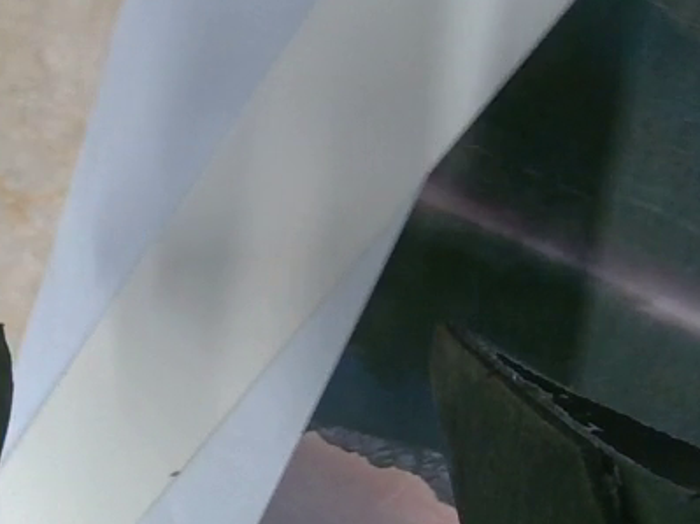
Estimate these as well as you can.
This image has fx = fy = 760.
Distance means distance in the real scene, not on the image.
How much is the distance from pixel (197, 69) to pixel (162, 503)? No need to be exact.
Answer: Somewhere around 11 cm.
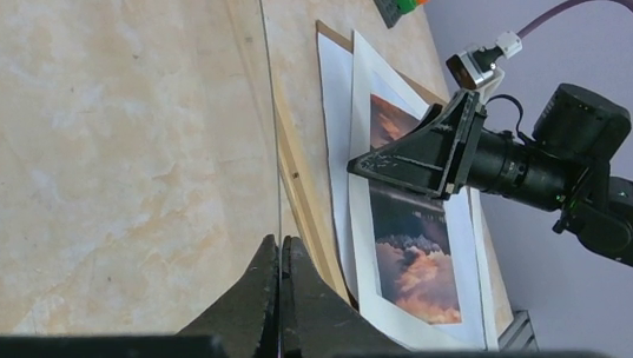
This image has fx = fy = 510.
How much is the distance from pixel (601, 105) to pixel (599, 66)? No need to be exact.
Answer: Somewhere around 42 cm.
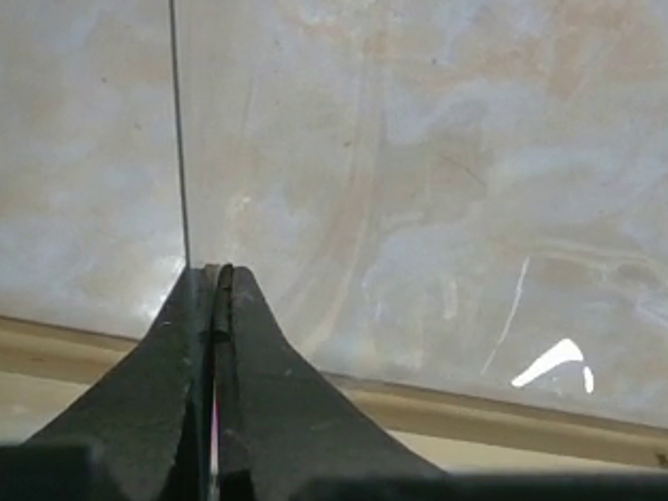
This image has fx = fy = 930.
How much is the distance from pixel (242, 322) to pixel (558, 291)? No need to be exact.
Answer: Somewhere around 21 cm.
